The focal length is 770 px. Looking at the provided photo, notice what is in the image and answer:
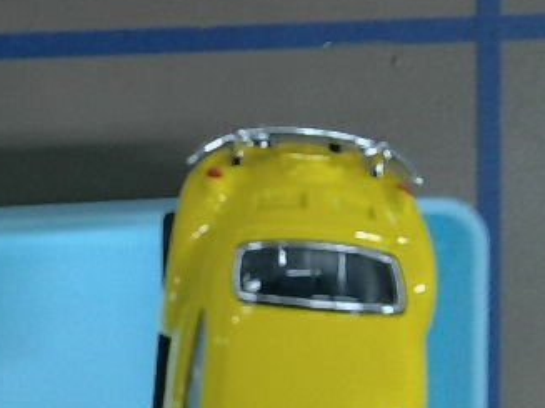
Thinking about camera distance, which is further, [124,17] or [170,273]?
[124,17]

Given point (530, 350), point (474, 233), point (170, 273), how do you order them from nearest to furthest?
point (170, 273), point (474, 233), point (530, 350)

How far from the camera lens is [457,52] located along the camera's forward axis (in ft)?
1.067

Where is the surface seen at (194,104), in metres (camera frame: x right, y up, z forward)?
(-0.031, 0.040, 0.306)

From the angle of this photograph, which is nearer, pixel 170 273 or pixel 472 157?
pixel 170 273

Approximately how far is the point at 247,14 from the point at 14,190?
11.6cm

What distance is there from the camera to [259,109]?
311 mm

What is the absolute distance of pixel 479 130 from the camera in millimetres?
329

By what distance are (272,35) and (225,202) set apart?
0.198 m

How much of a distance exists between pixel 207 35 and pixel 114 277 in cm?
10.3

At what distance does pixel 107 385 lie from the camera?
31.4 cm

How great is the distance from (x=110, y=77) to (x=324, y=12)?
8.9cm

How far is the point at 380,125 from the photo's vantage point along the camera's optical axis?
1.059ft

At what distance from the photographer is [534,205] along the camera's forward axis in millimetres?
342

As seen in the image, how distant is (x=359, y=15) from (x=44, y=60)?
0.415 ft

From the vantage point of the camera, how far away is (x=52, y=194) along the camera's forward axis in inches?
11.81

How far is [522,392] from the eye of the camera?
0.352 m

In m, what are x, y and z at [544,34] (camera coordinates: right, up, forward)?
(0.110, 0.069, 0.332)

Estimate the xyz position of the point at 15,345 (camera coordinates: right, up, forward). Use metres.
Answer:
(-0.105, -0.058, 0.304)

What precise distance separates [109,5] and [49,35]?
2.6 cm

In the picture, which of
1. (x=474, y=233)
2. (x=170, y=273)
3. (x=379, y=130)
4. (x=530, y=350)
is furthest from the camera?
(x=530, y=350)

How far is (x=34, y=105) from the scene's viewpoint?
0.296 m

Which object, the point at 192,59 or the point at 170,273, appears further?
the point at 192,59
